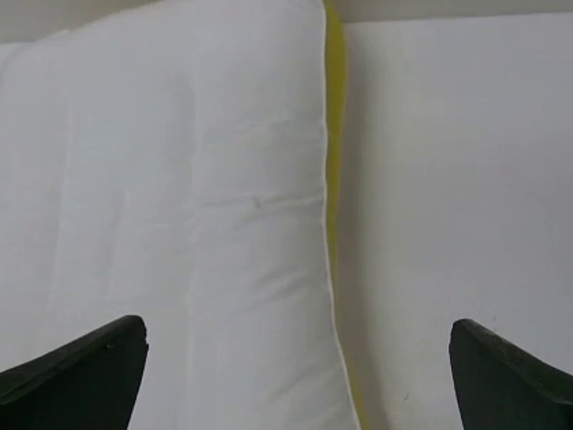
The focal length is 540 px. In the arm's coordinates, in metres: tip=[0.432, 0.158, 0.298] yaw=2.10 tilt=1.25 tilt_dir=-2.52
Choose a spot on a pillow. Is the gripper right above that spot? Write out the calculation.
Pillow: at (164, 133)
Going straight down, the gripper lands at: (415, 413)
Offset right in the image ≈ -0.177 m
Offset up in the image ≈ 0.216 m
Image right, in the arm's axes = (cos(yaw), sin(yaw)) = (cos(2.10), sin(2.10)) = (-0.505, 0.863)
Image up, in the arm's axes = (-sin(yaw), cos(yaw)) = (-0.863, -0.505)
Move = offset right · image right + offset up · image up = -0.177 · (-0.505, 0.863) + 0.216 · (-0.863, -0.505) = (-0.097, -0.262) m
Target = tip + move = (0.432, 0.158) + (-0.097, -0.262) = (0.335, -0.104) m
Length of the move = √((-0.097)² + (-0.262)²) = 0.279 m
Lined up (within 0.02 m)? 0.279 ≥ 0.02, so no
